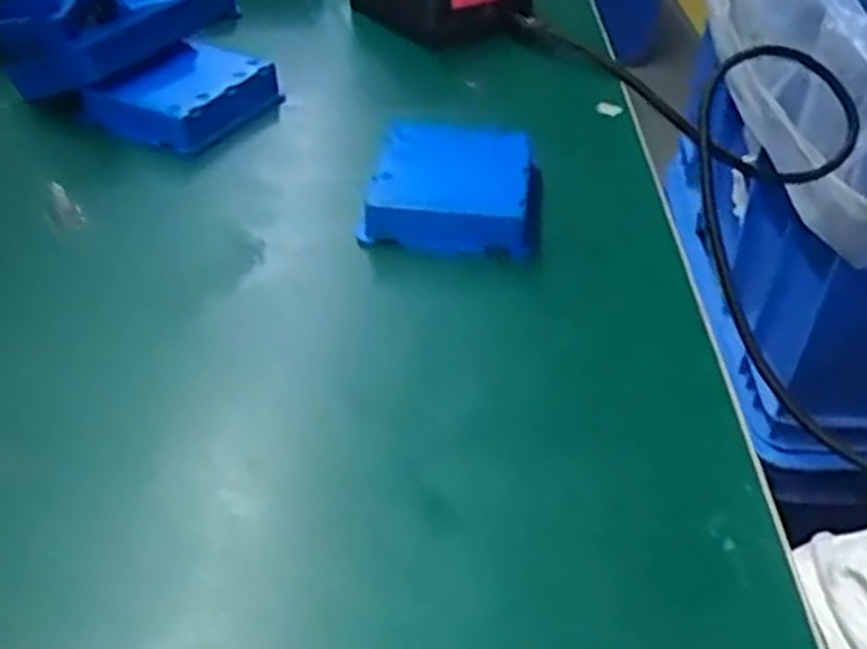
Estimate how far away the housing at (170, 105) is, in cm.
41.1
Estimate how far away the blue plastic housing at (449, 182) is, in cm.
35.2
